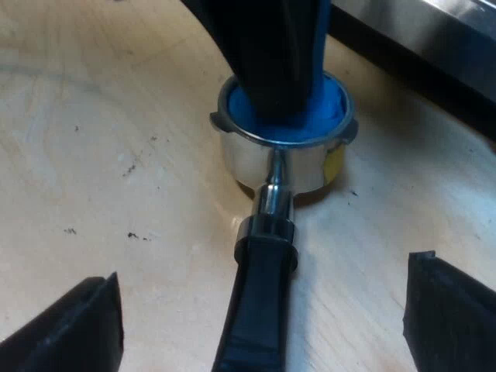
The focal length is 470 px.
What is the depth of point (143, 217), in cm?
21.8
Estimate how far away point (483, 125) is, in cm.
25.7
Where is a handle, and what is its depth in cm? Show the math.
Location: (252, 346)
Opposite edges: (230, 302), (287, 309)
Size in pixels = √((287 − 230)² + (309 − 302)²) = 57 px
Actual size ≈ 2.0 cm
Distance = focal length × actual size / size in pixels = 470 × 2.0 / 57 = 16.5 cm
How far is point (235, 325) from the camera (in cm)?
16.2
